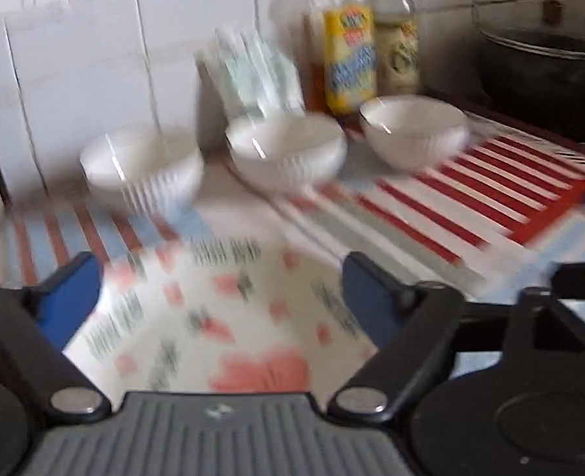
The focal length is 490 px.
The vector from the surface at column 468, row 76 to the surface at column 465, row 120 has a length of forty centimetres.
Measured from the camera, the closer of the surface at column 230, row 285 and the surface at column 468, row 76 is the surface at column 230, row 285.
Weighing the surface at column 113, row 435 against the surface at column 238, row 231 for camera distance, the nearer is the surface at column 113, row 435.
